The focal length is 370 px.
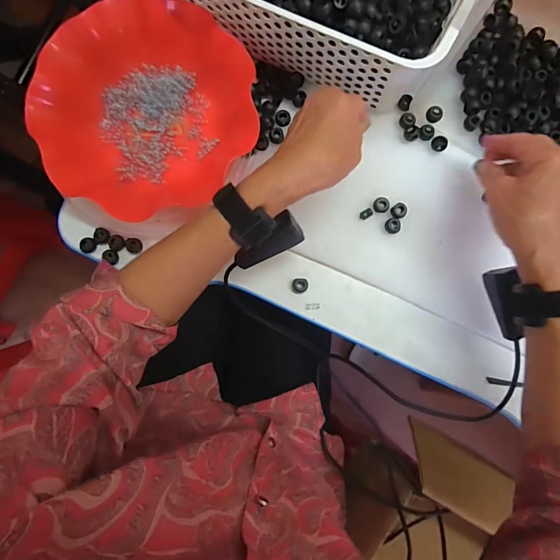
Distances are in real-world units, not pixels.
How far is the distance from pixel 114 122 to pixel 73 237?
0.143 metres

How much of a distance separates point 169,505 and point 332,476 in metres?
0.312

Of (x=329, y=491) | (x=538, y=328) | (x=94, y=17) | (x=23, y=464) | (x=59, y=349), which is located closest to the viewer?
(x=23, y=464)

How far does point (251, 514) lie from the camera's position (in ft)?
1.039

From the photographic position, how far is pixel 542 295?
1.014ft

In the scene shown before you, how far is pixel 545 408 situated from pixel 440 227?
0.211 m

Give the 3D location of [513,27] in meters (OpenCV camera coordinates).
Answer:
(0.262, -0.283, 0.417)

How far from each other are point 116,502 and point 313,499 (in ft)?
0.578

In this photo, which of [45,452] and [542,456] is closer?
[45,452]

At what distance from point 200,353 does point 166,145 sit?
0.285 m

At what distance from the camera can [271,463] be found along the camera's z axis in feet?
1.224

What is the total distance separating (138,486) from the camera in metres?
0.249

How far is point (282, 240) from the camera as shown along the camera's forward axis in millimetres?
361

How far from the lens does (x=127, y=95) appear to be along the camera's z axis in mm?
431

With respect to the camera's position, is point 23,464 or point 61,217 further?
point 61,217

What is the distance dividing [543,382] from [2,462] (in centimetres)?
38.7

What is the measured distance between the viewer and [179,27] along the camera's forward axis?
1.303 feet

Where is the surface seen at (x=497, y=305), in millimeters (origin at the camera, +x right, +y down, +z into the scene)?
(221, 26, 378)

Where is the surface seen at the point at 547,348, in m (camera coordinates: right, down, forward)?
(0.221, 0.056, 0.307)

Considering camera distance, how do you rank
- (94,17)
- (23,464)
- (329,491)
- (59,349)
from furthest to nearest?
(329,491)
(94,17)
(59,349)
(23,464)

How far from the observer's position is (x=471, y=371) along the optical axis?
0.432 m

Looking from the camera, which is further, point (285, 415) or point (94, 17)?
point (285, 415)

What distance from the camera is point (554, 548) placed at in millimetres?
260
